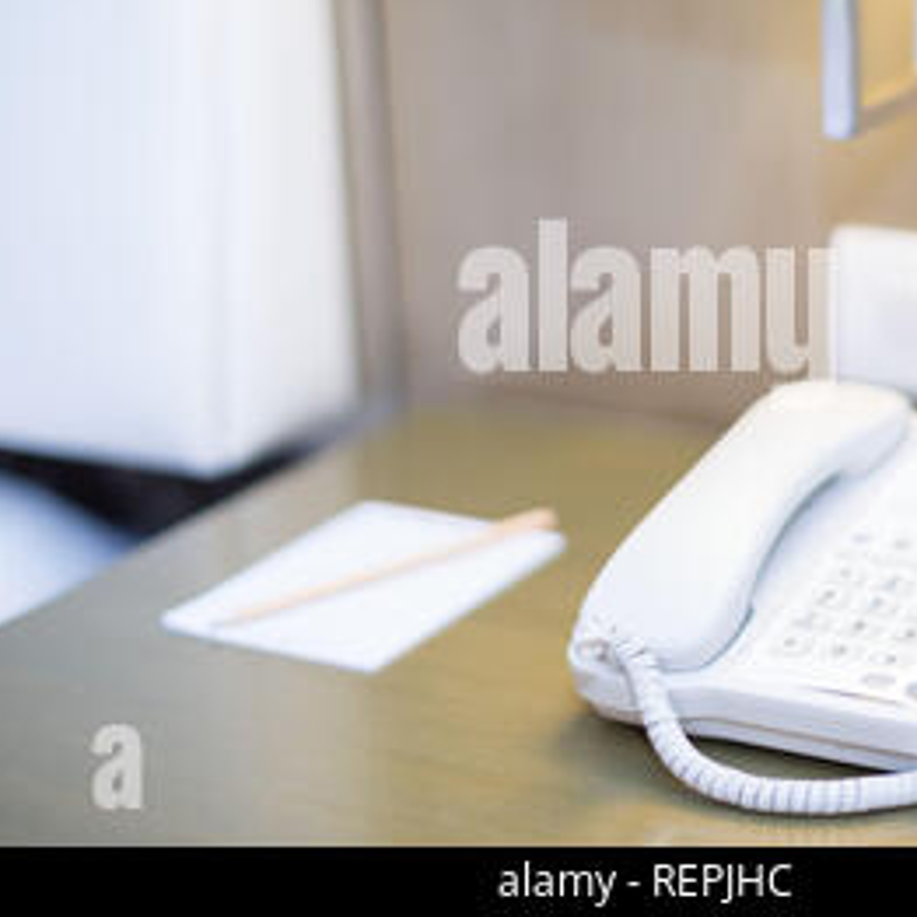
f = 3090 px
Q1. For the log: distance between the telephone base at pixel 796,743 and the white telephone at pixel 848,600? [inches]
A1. I'd say 2.8 inches.

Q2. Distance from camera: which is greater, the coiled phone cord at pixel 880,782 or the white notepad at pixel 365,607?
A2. It would be the white notepad.

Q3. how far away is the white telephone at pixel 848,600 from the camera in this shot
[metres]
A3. Somewhere near 1.259 metres.

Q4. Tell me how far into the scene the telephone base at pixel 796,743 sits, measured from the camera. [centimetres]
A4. About 121.8 centimetres.

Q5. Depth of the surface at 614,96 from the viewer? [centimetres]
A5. 151.7 centimetres, roughly.

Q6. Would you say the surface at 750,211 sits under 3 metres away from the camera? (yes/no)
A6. yes

